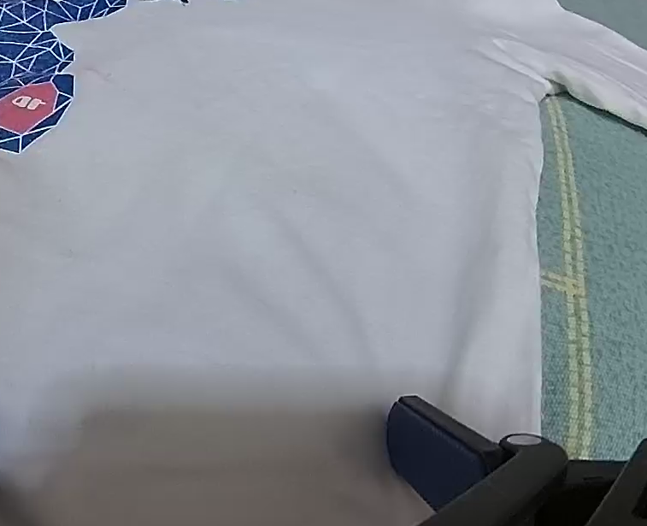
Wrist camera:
Camera-wise, the spot at (522, 77) or the spot at (261, 457), which is closer?
The spot at (261, 457) is closer.
Looking at this photo, is the spot at (279, 481) or the spot at (137, 228) farther from where the picture was taken?
My answer is the spot at (137, 228).
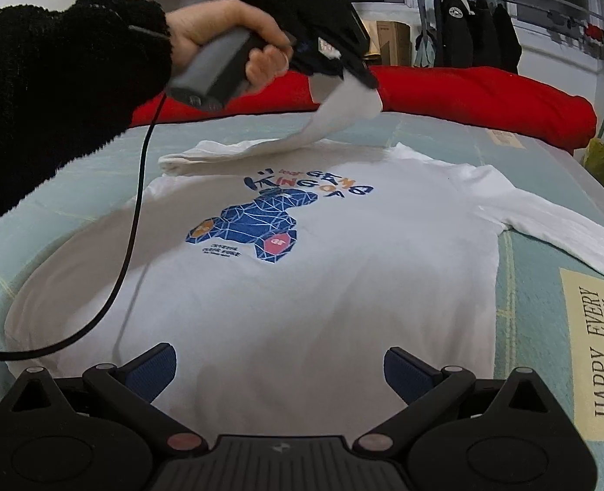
Camera-wise, the spot at (150, 438) or the spot at (299, 245), which is closer?
The spot at (150, 438) is closer.
Looking at this photo, is the spot at (72, 265) or the spot at (307, 185) farther from where the picture was taken?
My answer is the spot at (307, 185).
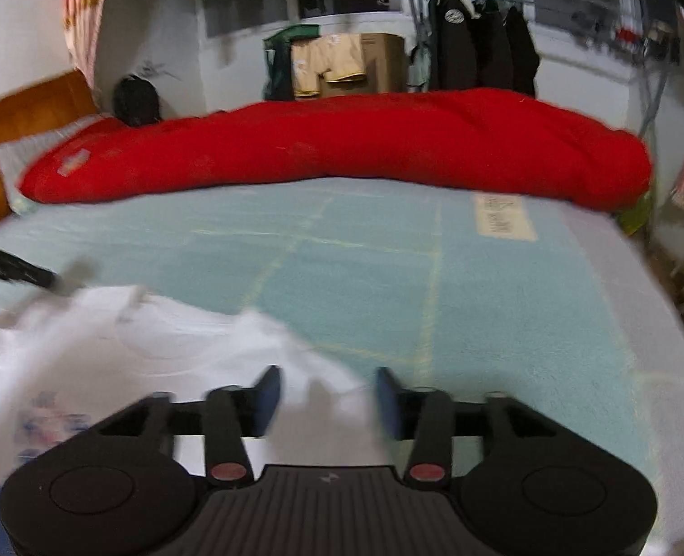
Camera-wise, the spot at (539, 107) or the spot at (161, 435), which is closer?
The spot at (161, 435) is closer.
Looking at this photo, is the spot at (307, 530) or the spot at (545, 266) farther from where the picture was taken?
My answer is the spot at (545, 266).
